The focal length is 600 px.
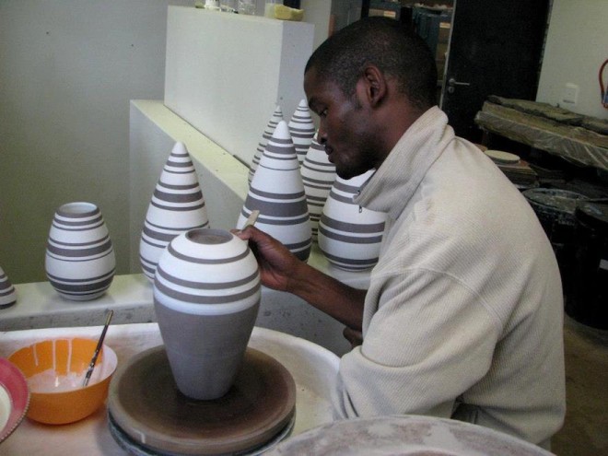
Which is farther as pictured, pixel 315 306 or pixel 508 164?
pixel 508 164

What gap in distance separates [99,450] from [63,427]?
9 centimetres

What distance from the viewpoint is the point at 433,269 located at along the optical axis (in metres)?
0.82

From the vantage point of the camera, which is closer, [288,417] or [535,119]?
[288,417]

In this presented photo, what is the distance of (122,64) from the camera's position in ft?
11.9

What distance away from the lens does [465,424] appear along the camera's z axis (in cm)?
53

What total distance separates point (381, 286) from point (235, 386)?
0.37m

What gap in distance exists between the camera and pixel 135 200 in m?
3.39

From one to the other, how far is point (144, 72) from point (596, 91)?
2983mm

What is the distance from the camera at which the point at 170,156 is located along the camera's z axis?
1.41 m

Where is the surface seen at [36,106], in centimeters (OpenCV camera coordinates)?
(-156, -71, 351)

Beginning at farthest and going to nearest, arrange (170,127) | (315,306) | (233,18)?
1. (170,127)
2. (233,18)
3. (315,306)

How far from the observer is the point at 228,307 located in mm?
969

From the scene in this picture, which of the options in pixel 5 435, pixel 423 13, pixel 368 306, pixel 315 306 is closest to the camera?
pixel 5 435

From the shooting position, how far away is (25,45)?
3400mm

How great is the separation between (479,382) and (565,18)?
4.29 meters

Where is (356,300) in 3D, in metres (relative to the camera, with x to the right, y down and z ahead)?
(0.11, 0.16, 1.29)

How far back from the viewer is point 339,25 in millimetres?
4430

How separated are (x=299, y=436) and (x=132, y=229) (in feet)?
10.5

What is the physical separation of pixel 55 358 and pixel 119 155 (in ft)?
9.36

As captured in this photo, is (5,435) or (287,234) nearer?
(5,435)

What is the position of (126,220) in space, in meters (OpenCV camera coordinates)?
(-1.14, -0.05, 3.90)

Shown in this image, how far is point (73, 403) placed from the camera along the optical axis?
1017mm
